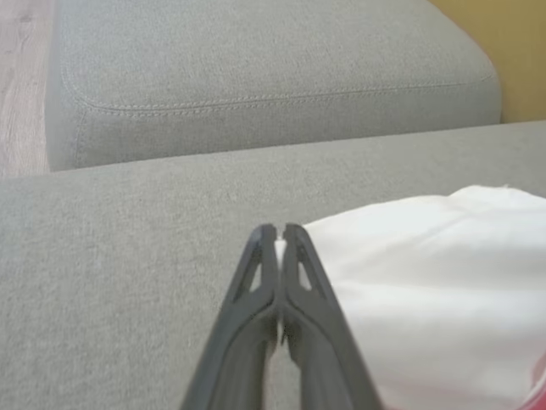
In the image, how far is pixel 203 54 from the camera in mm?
432

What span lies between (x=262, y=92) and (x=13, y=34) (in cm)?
102.6

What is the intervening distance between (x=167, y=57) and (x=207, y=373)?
41.4 cm

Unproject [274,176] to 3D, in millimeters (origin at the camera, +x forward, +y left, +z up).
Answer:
(299, -1, 21)

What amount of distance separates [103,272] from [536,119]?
59.2cm

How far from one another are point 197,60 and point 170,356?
323mm

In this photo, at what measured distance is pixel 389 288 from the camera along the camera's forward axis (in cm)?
13.0

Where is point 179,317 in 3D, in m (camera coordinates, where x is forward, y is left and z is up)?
(0.206, 0.046, -0.056)

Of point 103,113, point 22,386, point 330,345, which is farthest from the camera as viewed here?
point 103,113

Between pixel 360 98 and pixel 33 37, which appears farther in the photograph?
pixel 33 37

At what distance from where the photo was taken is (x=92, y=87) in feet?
1.33

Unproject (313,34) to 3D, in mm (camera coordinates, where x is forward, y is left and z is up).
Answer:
(480, -47, 199)

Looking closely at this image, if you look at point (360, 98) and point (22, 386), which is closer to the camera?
point (22, 386)

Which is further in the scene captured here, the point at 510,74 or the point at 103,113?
the point at 510,74

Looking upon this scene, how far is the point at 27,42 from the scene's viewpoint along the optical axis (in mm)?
1081

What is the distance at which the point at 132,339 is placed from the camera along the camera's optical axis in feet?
0.64

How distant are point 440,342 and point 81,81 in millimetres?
412

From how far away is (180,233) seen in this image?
248mm

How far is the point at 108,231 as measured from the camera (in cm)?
24.6

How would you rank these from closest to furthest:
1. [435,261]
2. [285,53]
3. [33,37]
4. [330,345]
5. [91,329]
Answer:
[330,345], [435,261], [91,329], [285,53], [33,37]

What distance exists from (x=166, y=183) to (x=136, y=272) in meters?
0.08

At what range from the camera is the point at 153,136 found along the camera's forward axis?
0.40 m

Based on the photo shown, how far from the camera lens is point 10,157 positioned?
0.79 meters
